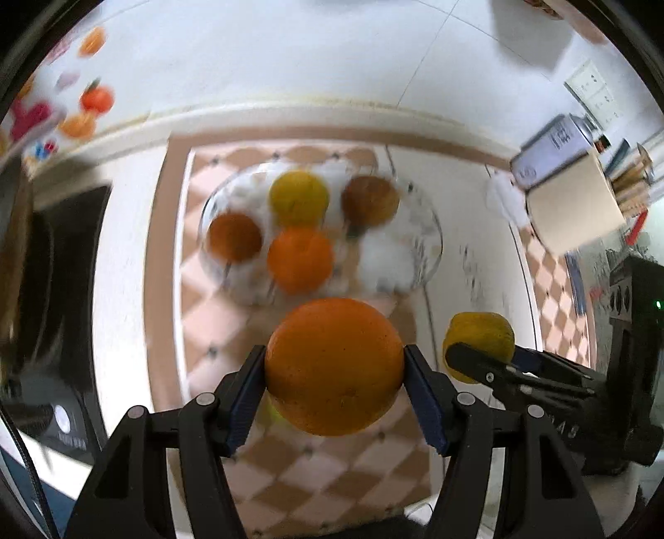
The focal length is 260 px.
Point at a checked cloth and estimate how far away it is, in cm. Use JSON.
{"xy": [316, 477], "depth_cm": 23.4}
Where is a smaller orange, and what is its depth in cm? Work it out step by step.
Pixel: (300, 259)
Endpoints: (299, 294), (302, 227)
Size in the image = sqrt((302 - 299)^2 + (294 - 227)^2) = 67 px
True size ≈ 6.5 cm
Depth = focal length * true size / size in the image = 260 * 6.5 / 67 = 25.2 cm
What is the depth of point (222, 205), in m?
0.26
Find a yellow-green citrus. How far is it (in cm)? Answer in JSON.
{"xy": [484, 332], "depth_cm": 15.4}
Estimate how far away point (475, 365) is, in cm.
14.1
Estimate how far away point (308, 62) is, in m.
0.23
